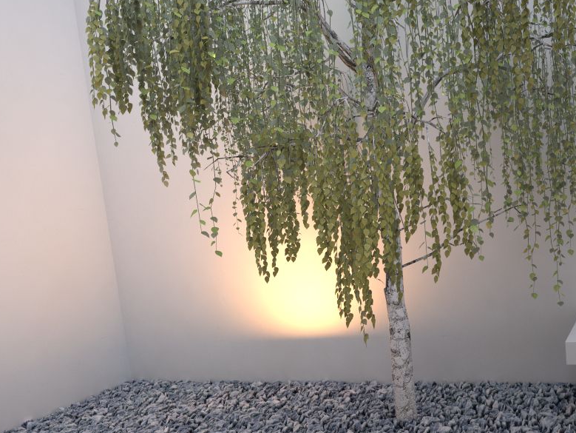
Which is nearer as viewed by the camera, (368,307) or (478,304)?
(368,307)

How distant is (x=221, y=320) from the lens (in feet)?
14.1

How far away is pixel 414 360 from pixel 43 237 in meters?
2.45

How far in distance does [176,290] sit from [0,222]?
1.07 meters

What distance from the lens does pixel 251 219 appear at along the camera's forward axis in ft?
7.60

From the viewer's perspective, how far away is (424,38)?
2185 mm

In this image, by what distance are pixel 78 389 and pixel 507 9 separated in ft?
11.8

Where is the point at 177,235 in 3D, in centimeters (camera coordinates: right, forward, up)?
(-72, 444, -14)

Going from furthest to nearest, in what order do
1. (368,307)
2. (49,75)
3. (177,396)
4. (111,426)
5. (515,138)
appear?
(49,75) → (177,396) → (111,426) → (515,138) → (368,307)

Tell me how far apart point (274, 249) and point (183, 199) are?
79.7 inches

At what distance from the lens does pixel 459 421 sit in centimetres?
283

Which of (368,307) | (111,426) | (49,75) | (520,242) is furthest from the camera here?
(49,75)

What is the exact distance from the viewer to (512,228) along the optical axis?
3205mm

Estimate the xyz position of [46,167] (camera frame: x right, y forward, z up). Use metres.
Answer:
(-1.48, 4.41, 0.29)

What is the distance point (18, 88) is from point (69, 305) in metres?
1.36

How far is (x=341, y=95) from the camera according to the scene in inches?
142

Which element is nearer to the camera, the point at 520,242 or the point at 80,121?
the point at 520,242

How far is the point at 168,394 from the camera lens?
422 centimetres

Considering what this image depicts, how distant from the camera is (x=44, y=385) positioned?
422 centimetres

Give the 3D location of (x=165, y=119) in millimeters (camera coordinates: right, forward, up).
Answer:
(-464, 2622, 367)

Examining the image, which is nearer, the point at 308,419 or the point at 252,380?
the point at 308,419

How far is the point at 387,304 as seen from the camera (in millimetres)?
3013

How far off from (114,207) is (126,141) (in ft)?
1.54
